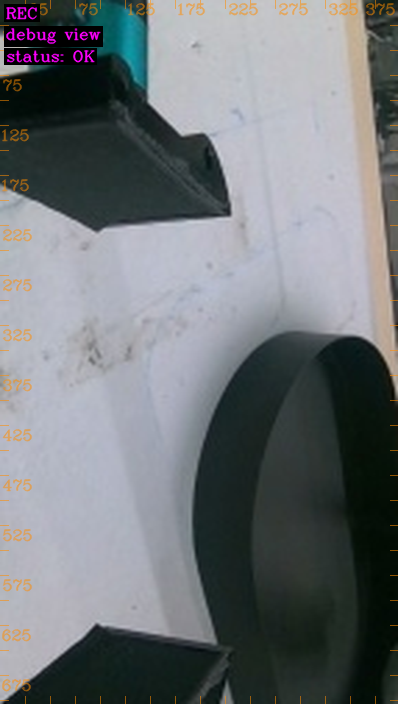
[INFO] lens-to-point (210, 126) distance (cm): 24.6
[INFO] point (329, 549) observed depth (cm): 35.8
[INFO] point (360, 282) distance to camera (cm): 36.8
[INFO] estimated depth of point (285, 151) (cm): 29.0
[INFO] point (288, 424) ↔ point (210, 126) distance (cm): 14.7
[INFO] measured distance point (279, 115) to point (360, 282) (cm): 12.3
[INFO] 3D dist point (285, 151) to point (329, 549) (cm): 22.7
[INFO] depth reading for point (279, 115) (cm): 28.5
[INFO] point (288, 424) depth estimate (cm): 30.8
